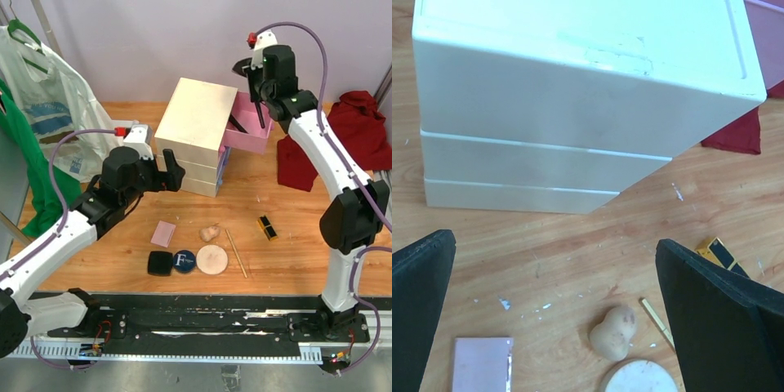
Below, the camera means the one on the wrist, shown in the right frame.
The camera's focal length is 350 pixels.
Would you need to slide right to line up with the pink square seen at (483, 362)? True or false?
false

